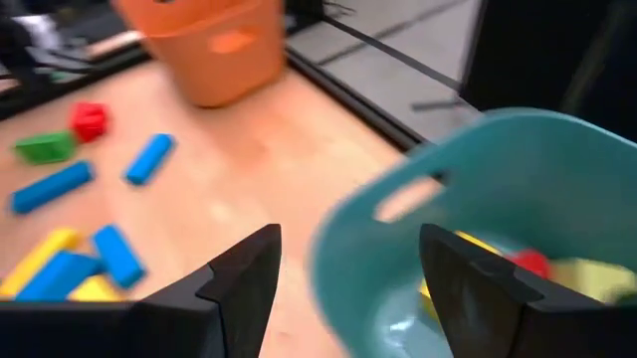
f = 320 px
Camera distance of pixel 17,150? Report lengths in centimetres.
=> 42.6 centimetres
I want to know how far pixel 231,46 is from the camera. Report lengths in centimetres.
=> 40.7 centimetres
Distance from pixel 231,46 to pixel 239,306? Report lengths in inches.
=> 15.9 inches
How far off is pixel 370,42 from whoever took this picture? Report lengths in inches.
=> 85.0 inches
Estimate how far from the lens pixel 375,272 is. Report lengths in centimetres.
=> 23.1 centimetres
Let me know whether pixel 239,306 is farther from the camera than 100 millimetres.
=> no
